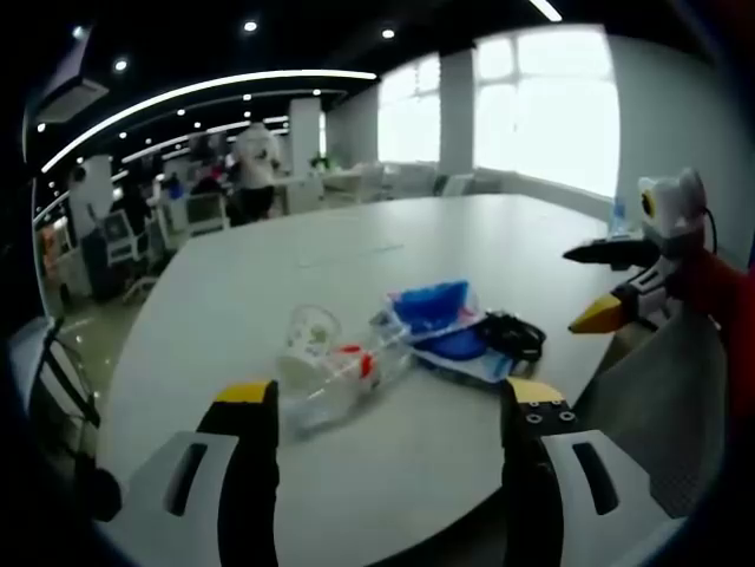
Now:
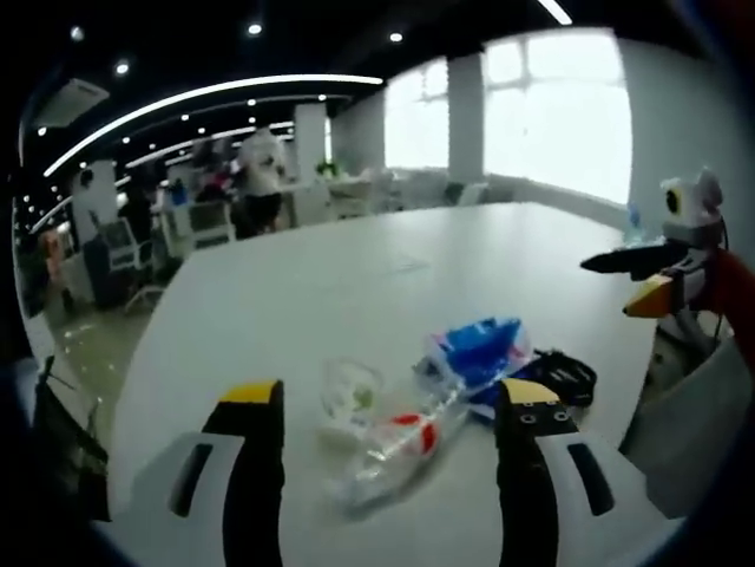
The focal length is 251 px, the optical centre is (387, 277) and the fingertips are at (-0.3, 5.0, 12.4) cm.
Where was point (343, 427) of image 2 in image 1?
[300, 355]
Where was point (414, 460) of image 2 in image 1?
[354, 385]
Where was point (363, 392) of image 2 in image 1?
[319, 331]
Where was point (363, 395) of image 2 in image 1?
[318, 333]
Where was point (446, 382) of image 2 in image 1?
[391, 325]
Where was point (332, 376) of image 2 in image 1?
[295, 318]
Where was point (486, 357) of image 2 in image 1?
[434, 312]
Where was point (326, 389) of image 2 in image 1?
[290, 329]
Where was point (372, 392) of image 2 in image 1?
[327, 333]
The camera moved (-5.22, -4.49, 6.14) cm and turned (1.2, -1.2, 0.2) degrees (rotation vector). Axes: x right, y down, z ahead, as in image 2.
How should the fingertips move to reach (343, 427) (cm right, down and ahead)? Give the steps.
Match in image 1: (300, 355)
Lens distortion: too large to triangulate
Depth ≈ 20.0 cm
Right of the camera ≈ -4.1 cm
Down from the camera ≈ 13.9 cm
Offset = (right, down, depth) - fingertips = (-4.1, 13.9, 20.0) - (-0.3, 5.0, 12.4) = (-3.8, 8.9, 7.6) cm
Would the fingertips close on that exact spot? no
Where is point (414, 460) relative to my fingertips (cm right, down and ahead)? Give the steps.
Match in image 1: (354, 385)
Lens distortion: too large to triangulate
Depth ≈ 17.3 cm
Right of the camera ≈ 2.3 cm
Down from the camera ≈ 15.7 cm
Offset = (right, down, depth) - fingertips = (2.3, 15.7, 17.3) - (-0.3, 5.0, 12.4) = (2.6, 10.7, 4.9) cm
Would the fingertips close on that exact spot? no
